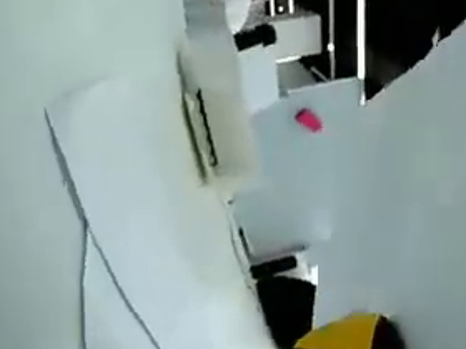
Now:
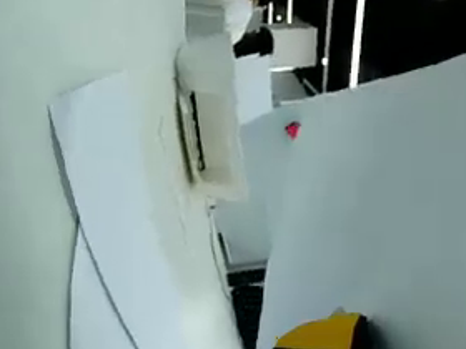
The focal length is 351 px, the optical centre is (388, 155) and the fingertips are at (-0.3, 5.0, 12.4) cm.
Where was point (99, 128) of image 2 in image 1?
[102, 130]
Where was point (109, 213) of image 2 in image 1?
[119, 214]
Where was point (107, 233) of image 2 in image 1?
[118, 233]
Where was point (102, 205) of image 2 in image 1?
[111, 206]
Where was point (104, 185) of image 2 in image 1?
[112, 185]
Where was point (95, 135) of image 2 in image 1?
[99, 136]
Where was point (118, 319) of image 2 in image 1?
[135, 317]
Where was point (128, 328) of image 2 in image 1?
[146, 325]
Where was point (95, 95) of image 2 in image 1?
[95, 99]
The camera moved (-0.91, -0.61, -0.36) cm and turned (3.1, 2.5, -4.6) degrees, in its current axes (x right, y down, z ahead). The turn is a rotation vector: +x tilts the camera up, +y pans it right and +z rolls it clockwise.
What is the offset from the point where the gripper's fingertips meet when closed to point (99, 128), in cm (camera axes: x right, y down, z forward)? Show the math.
Match in image 1: (102, 130)
Lens distortion: noticeable, but triangulation still works here
Corrected for the turn = (102, 130) rotated by (-3.1, -2.5, 4.6) degrees = (79, 124)
Disparity in x = 79 - 99 = -20 px
Pixels from centre = 79 - 388 = -309 px
Depth = (focal length * move right - pixels from centre * move ahead) / disparity = (351 * (-0.91) - (-309) * (-0.36)) / (-20) = (-319.41 - 111.24) / (-20) = -430.65 / (-20) = 21.5 cm
Right of the camera ~ -23.8 cm
Down from the camera ~ -2.2 cm
From the fingertips = (right, down, depth) - fingertips = (-23.8, -2.2, 21.5) - (-0.3, 5.0, 12.4) = (-23.5, -7.2, 9.1) cm
Between the fingers? no
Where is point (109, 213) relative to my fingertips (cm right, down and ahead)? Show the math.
Match in image 1: (119, 214)
Lens distortion: too large to triangulate
Depth ~ 21.7 cm
Right of the camera ~ -22.9 cm
Down from the camera ~ 4.8 cm
From the fingertips = (right, down, depth) - fingertips = (-22.9, 4.8, 21.7) - (-0.3, 5.0, 12.4) = (-22.6, -0.2, 9.3) cm
Between the fingers? no
